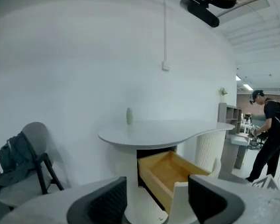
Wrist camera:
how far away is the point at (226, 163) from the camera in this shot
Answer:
Approximately 42.4 in.
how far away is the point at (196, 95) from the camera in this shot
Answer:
Approximately 45.6 in.
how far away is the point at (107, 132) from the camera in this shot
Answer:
Approximately 19.3 in.
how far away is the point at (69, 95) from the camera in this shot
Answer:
Approximately 29.1 in.
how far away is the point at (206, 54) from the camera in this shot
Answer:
Approximately 47.9 in.
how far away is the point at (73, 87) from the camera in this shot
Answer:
Approximately 29.4 in.
